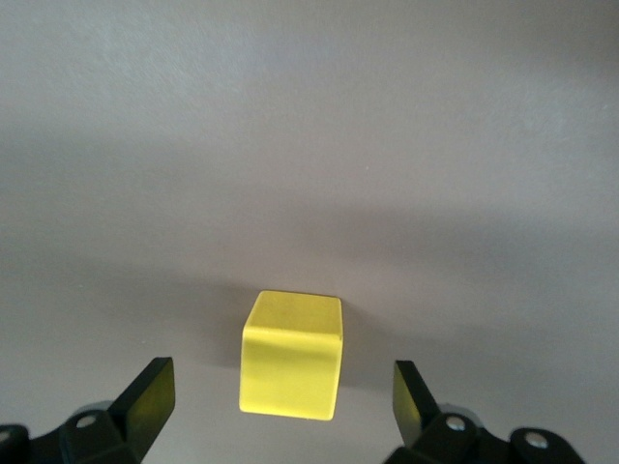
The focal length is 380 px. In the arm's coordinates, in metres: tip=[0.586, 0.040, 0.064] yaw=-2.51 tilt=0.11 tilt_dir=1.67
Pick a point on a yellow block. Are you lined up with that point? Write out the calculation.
Yellow block: pixel (293, 333)
Going straight down, the gripper lands at: (291, 348)
Offset right in the picture ≈ 0.001 m
Offset up in the picture ≈ 0.007 m
Picture right, in the arm's axes = (cos(yaw), sin(yaw)) = (cos(-2.51), sin(-2.51)) = (-0.807, -0.590)
Picture up, in the arm's axes = (-sin(yaw), cos(yaw)) = (0.590, -0.807)
Move = offset right * picture right + offset up * picture up = 0.001 * (-0.807, -0.590) + 0.007 * (0.590, -0.807) = (0.003, -0.006) m
Goal = tip + move = (0.586, 0.040) + (0.003, -0.006) = (0.589, 0.034) m
Length of the move = sqrt(0.003^2 + (-0.006)^2) = 0.007 m
Lined up (within 0.02 m)? 0.007 < 0.02, so yes
